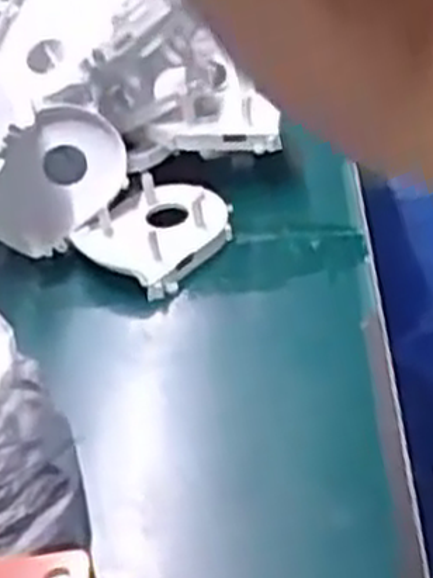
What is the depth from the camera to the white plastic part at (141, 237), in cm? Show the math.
Opposite edges: (112, 271), (201, 185)
True size parallel to the image plane ~ 6.8 cm
Size in pixels = sqrt((201 - 112)**2 + (271 - 185)**2) = 124 px
Focal length ~ 1050 px
Depth = focal length * true size / size in pixels = 1050 * 6.8 / 124 = 57.6 cm
